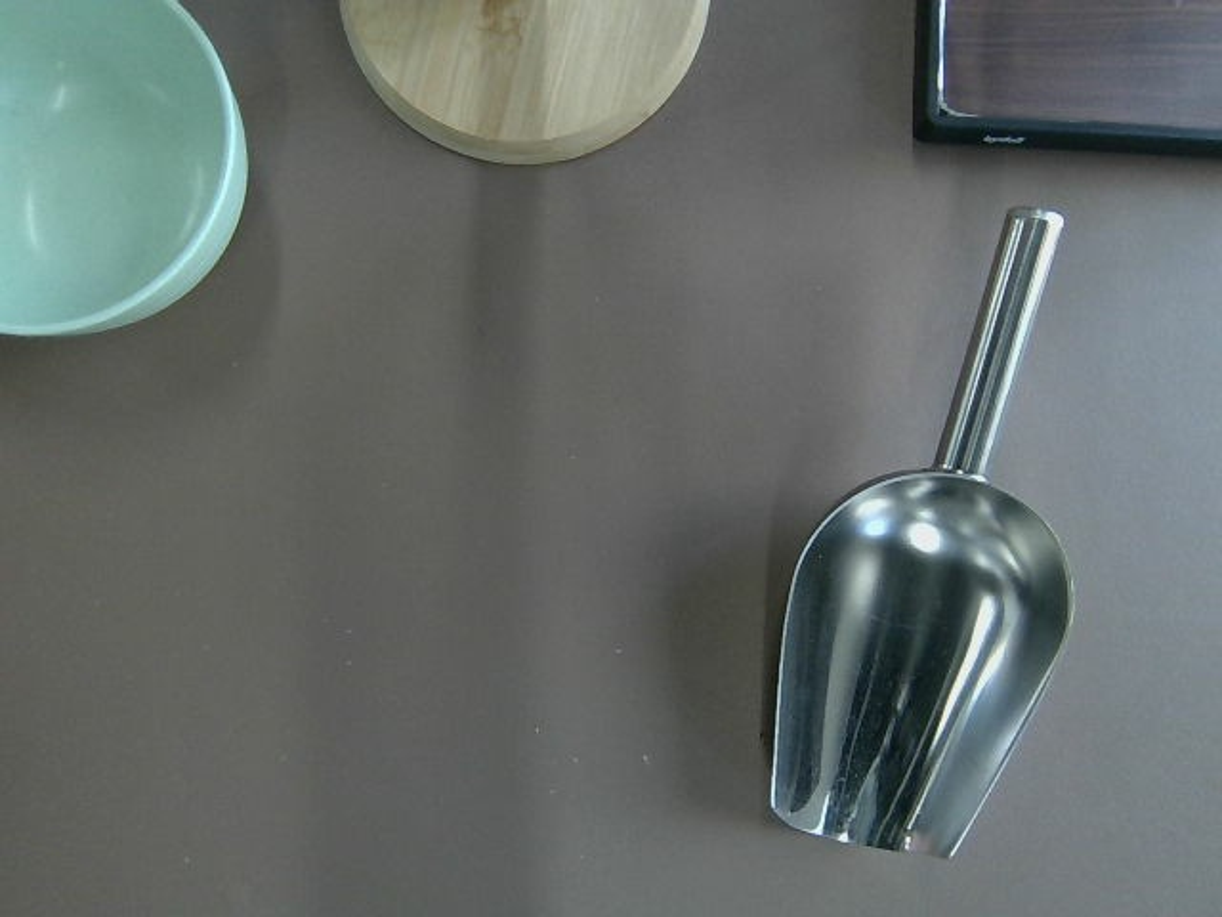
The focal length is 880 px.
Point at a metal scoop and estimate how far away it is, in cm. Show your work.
Location: (921, 669)
Edge pixels: (851, 493), (1068, 572)
Size in the image = sqrt((1068 - 851)^2 + (572 - 493)^2) = 231 px
Actual size: about 7.8 cm
Depth = focal length * actual size / size in the image = 880 * 7.8 / 231 = 29.7 cm
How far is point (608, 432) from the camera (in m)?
0.351
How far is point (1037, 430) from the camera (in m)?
0.351
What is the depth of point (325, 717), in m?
0.343
